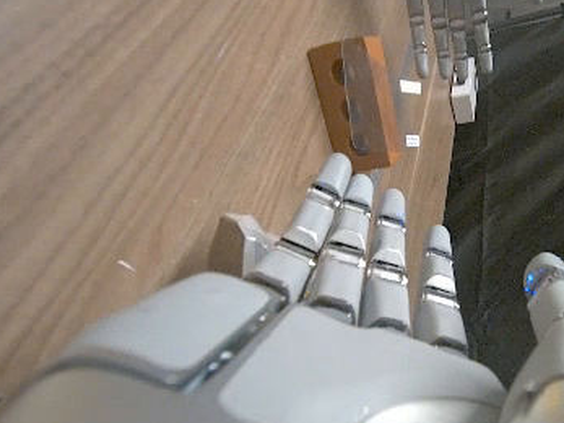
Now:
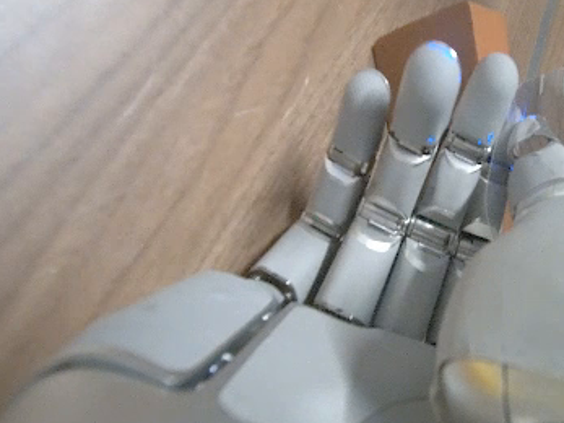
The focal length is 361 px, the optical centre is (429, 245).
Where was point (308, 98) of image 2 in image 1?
[285, 63]
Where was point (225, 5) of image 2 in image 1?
[253, 11]
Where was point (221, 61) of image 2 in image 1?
[252, 37]
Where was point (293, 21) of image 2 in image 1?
[278, 23]
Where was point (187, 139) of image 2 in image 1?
[242, 69]
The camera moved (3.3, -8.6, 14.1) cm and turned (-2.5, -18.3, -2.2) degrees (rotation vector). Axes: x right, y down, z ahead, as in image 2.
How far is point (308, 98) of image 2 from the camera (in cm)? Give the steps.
In image 1: (285, 63)
Lens distortion: small, but non-square pixels can throw off triangulation
Depth by eye ≈ 13.5 cm
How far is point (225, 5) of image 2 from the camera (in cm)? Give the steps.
In image 1: (253, 11)
Lens distortion: small, but non-square pixels can throw off triangulation
Depth by eye ≈ 11.1 cm
